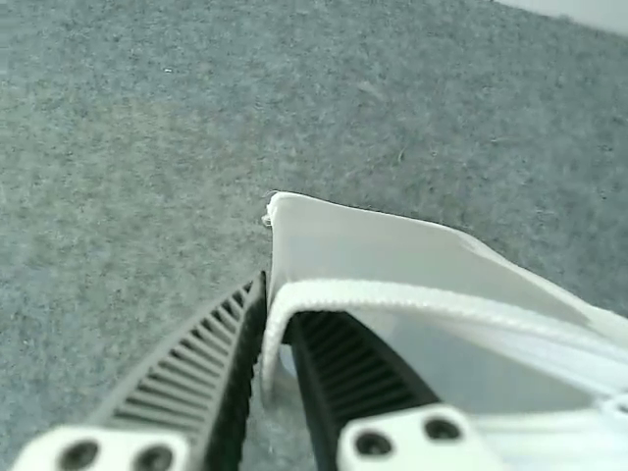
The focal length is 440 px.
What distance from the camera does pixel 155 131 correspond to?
12.34 inches

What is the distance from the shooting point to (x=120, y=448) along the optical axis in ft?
0.235

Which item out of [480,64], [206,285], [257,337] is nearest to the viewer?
[257,337]

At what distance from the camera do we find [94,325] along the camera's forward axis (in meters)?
0.263

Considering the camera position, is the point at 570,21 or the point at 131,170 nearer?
the point at 131,170

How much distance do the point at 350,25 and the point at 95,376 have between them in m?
0.325

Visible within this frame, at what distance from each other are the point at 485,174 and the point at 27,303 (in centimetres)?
32.4

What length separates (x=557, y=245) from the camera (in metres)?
0.320

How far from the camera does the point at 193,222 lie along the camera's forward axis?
0.961 feet

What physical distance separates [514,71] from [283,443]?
0.347 metres

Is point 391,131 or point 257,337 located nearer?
point 257,337

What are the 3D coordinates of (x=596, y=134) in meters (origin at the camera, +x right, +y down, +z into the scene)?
(0.228, -0.084, 0.358)

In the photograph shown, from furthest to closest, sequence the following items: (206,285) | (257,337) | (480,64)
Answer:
(480,64)
(206,285)
(257,337)

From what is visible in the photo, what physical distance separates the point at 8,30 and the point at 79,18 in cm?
5.2

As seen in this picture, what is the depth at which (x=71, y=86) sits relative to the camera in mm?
317

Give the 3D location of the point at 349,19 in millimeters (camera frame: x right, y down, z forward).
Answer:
(31, -187, 377)

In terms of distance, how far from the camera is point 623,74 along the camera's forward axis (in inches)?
14.98

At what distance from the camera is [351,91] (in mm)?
350

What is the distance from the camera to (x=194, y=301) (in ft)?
0.888

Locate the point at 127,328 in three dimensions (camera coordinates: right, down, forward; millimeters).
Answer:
(-110, 53, 264)

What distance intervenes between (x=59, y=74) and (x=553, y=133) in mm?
382

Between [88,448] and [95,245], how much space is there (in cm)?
23.1

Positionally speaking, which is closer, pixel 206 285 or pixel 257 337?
pixel 257 337
